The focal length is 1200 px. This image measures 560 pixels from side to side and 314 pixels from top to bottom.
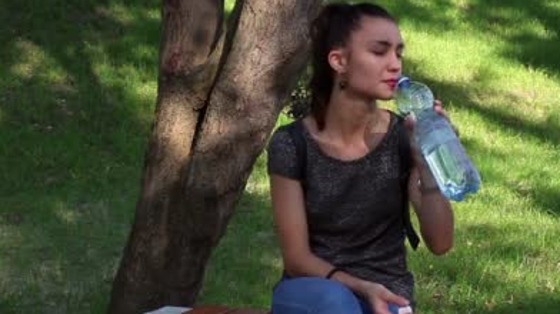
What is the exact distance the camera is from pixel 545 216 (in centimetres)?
888

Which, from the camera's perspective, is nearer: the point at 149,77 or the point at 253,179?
the point at 253,179

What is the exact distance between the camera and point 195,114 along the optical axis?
18.5 ft

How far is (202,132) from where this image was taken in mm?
5447

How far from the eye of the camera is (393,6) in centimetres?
1637

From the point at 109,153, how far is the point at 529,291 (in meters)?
5.00

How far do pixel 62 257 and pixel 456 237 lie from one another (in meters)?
2.71

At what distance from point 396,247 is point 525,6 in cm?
1416

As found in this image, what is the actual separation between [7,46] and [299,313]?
9520mm

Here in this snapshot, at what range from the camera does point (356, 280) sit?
12.7ft

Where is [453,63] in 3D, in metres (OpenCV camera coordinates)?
(2.12, -1.15, 14.64)

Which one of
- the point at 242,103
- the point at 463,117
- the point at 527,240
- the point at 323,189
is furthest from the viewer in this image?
the point at 463,117

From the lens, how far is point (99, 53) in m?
13.0

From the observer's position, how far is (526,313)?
21.8 feet

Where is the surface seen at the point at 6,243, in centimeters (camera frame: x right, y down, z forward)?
(-193, 61, 855)

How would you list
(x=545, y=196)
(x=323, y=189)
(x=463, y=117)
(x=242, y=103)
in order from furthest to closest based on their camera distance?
(x=463, y=117) → (x=545, y=196) → (x=242, y=103) → (x=323, y=189)

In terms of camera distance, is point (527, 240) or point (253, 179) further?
point (253, 179)

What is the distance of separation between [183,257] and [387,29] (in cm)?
219

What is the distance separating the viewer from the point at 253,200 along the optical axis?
969 centimetres

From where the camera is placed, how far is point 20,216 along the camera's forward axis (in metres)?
9.37

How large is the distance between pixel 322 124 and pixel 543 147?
8073 mm

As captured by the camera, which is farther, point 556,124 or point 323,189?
point 556,124

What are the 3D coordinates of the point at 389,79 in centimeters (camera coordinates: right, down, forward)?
(36, -25, 391)
